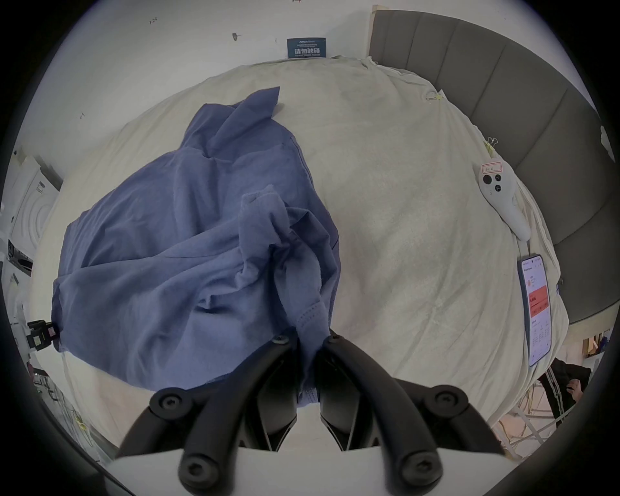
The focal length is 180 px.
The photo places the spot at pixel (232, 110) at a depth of 200 mm.
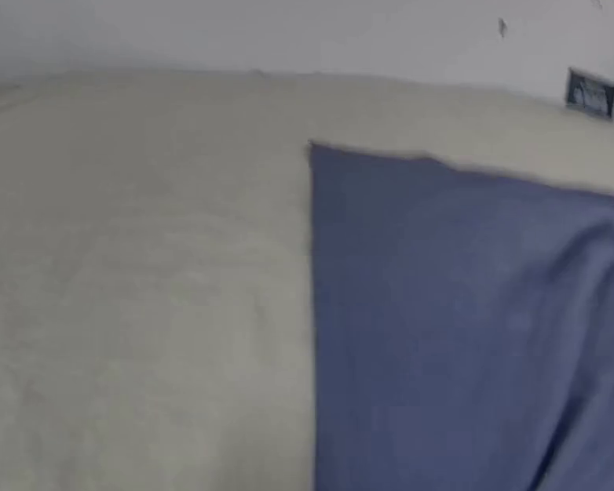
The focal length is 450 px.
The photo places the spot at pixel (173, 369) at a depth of 210 mm.
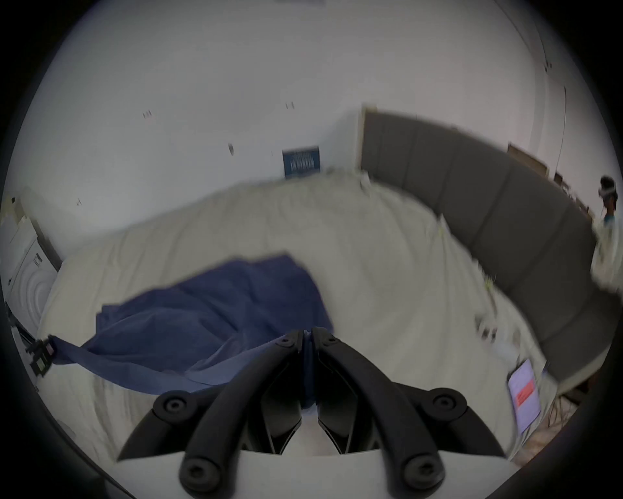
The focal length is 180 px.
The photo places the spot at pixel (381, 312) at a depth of 297 mm.
